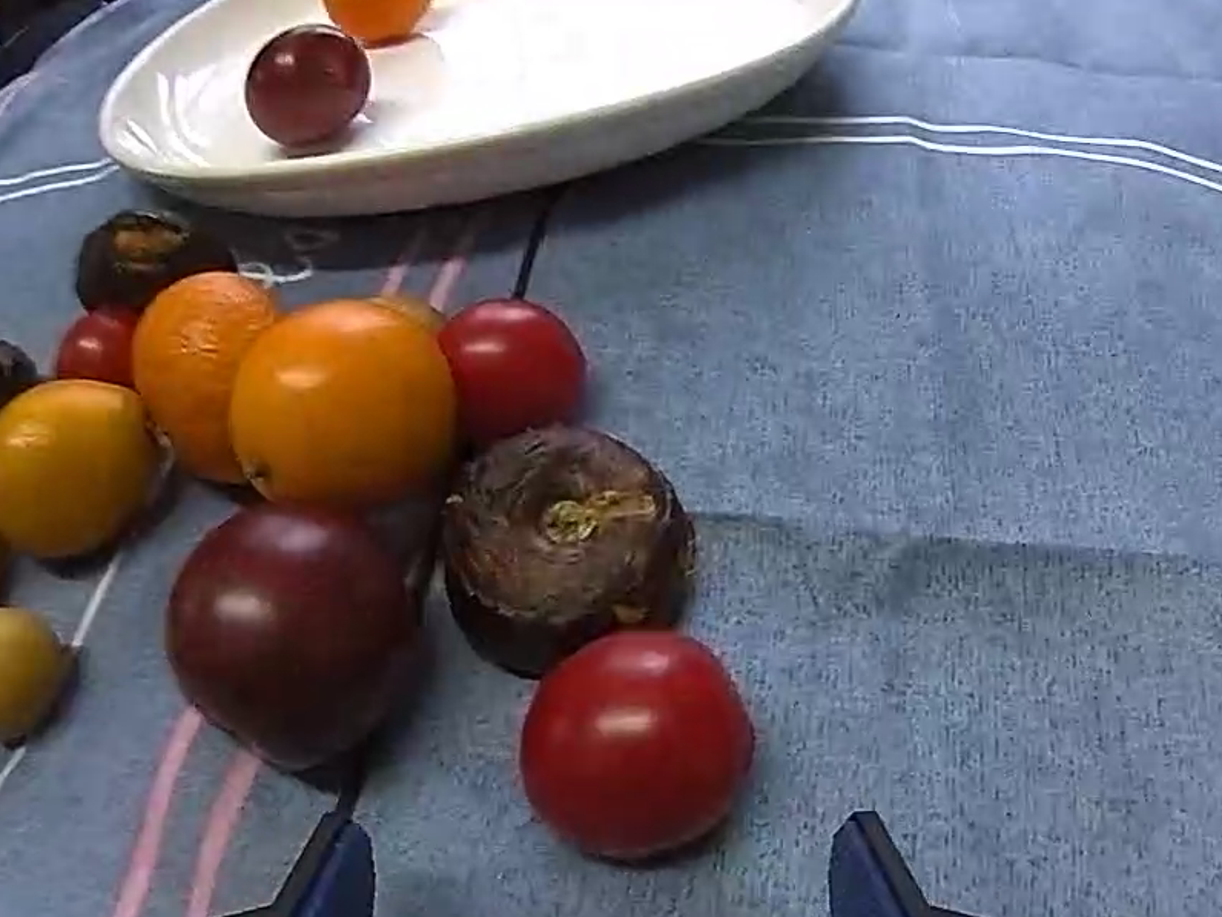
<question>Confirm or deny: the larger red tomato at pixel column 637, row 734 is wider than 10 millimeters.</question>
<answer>Yes.</answer>
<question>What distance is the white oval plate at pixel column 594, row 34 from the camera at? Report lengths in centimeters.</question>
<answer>Roughly 28.9 centimeters.</answer>
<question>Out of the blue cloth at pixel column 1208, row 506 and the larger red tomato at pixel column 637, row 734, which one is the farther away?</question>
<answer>The blue cloth.</answer>
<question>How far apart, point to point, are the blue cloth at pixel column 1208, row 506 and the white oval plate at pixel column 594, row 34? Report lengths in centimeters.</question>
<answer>Roughly 25.3 centimeters.</answer>
